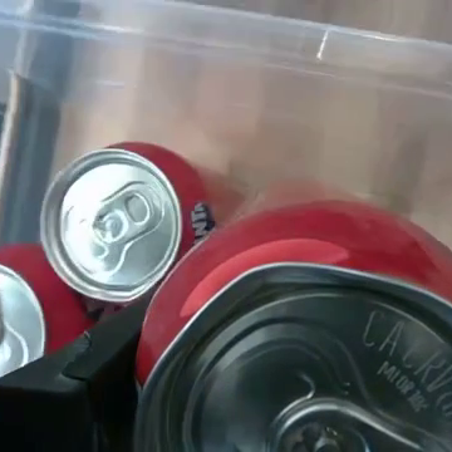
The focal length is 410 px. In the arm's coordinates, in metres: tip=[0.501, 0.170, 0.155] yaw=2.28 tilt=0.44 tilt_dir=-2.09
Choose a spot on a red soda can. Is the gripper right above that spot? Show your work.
Red soda can: at (317, 339)
Spot straight below the gripper: (306, 300)
Gap right in the picture: about 0.004 m
Gap up in the picture: about -0.002 m
Picture right, in the arm's axes = (cos(yaw), sin(yaw)) = (cos(2.28), sin(2.28)) = (-0.651, 0.759)
Picture up, in the arm's axes = (-sin(yaw), cos(yaw)) = (-0.759, -0.651)
Move = gap right * picture right + gap up * picture up = 0.004 * (-0.651, 0.759) + (-0.002) * (-0.759, -0.651) = (-0.001, 0.004) m
Goal = tip + move = (0.501, 0.170) + (-0.001, 0.004) = (0.500, 0.174) m
Distance to move = sqrt((-0.001)^2 + 0.004^2) = 0.004 m
Lined up (within 0.02 m)? 0.004 < 0.02, so yes
